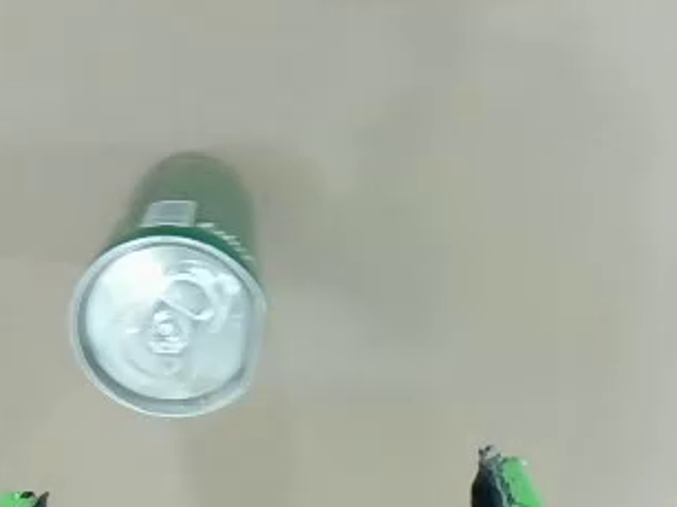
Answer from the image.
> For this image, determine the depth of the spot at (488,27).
32.8 cm.
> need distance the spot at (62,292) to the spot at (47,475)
9.7 cm.
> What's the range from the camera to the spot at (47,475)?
35.7 cm.
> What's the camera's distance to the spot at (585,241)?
36.2 cm.
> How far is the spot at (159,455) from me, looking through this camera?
36.2 cm.
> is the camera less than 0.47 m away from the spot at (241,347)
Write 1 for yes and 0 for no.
1
